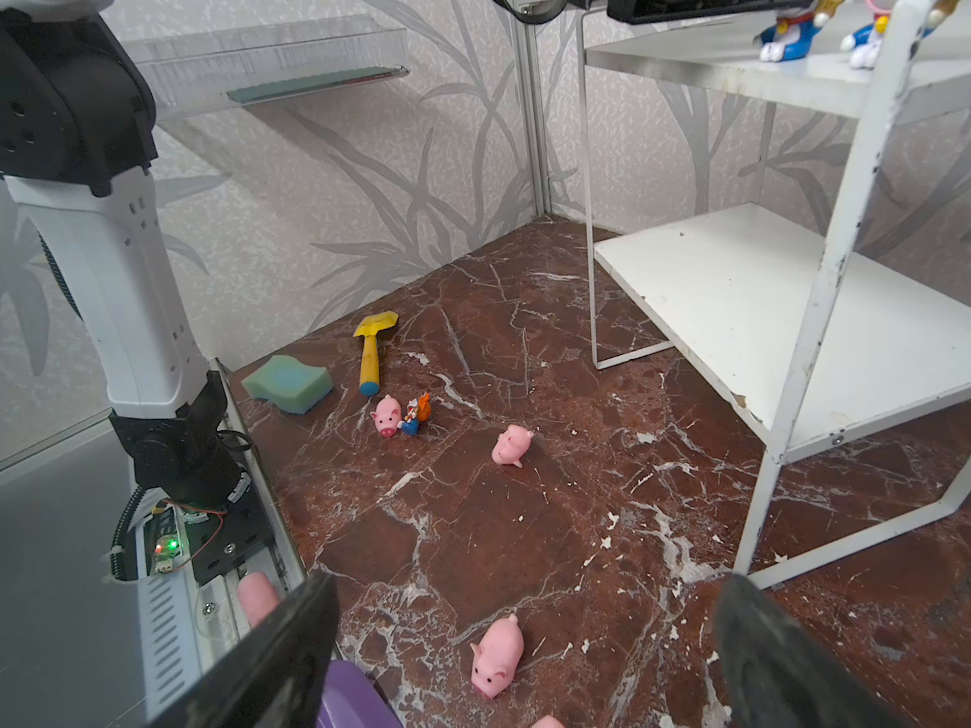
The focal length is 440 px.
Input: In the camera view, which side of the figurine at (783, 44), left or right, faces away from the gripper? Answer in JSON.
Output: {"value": "right"}
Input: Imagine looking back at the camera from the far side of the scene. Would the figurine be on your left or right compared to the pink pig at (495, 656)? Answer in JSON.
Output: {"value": "left"}
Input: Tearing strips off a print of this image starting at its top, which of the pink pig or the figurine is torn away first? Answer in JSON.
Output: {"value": "the figurine"}
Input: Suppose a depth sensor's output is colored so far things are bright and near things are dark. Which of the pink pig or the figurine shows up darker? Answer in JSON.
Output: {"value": "the figurine"}
